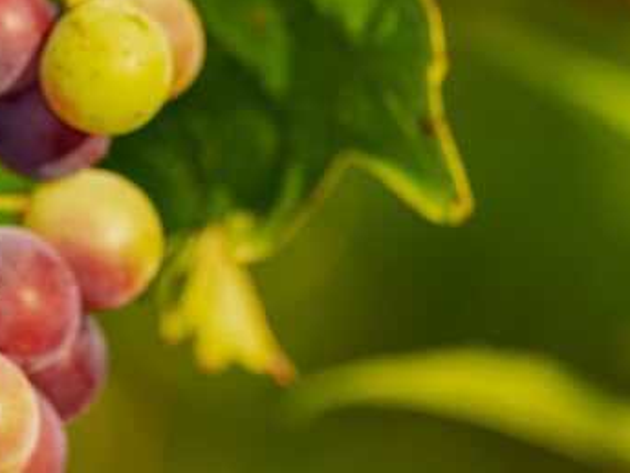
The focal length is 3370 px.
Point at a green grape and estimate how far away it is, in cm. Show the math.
Pixel: (101, 235)
Edge pixels: (57, 180), (143, 290)
Apparent size = √((143 - 57)² + (290 - 180)²) = 140 px
Physical size ≈ 1.6 cm
Distance from the camera = focal length · physical size / apparent size = 3370 · 1.6 / 140 = 38.5 cm
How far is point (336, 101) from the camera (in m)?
0.434
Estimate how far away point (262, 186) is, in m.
0.448
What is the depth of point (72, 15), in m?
0.384
